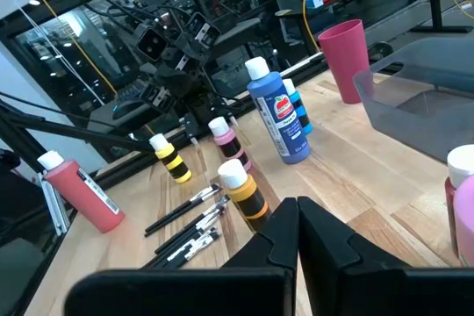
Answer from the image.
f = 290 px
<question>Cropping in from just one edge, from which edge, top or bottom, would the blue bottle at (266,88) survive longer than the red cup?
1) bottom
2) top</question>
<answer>2</answer>
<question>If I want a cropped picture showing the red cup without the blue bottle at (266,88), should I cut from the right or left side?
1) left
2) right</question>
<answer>1</answer>
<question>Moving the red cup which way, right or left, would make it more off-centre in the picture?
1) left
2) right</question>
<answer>2</answer>
